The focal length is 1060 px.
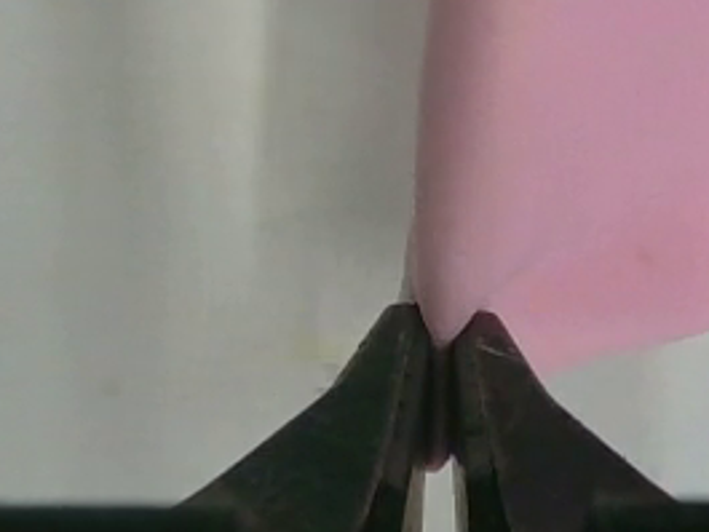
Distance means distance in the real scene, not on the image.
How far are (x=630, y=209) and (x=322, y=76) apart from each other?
7.0cm

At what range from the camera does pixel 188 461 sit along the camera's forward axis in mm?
249

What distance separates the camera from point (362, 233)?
0.232m

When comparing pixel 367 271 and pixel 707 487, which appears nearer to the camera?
pixel 367 271

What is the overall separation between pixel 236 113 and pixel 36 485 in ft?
0.319

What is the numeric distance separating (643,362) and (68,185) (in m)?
0.137

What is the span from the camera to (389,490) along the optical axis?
8.6 cm

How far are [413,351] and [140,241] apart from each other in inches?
4.53

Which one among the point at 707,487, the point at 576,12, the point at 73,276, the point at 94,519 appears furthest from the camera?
the point at 707,487

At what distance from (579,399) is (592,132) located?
0.241 ft

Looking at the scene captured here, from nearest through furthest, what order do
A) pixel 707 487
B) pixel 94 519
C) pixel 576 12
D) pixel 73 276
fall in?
1. pixel 94 519
2. pixel 576 12
3. pixel 73 276
4. pixel 707 487

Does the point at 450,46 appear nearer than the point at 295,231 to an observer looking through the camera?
Yes

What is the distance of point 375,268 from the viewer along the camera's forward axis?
235 mm

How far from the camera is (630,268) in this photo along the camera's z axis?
225 millimetres

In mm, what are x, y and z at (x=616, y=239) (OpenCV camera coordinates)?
(56, -6, 220)

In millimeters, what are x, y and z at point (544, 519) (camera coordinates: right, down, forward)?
(14, 18, 76)

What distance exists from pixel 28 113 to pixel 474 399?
0.140 m

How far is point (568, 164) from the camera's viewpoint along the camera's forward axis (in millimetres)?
213

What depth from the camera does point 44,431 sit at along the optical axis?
0.795ft

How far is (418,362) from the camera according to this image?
124 mm

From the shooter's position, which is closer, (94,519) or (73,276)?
(94,519)

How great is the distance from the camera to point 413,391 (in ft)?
0.381

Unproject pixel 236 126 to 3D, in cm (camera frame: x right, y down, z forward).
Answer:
(-2.4, -2.9, 22.0)
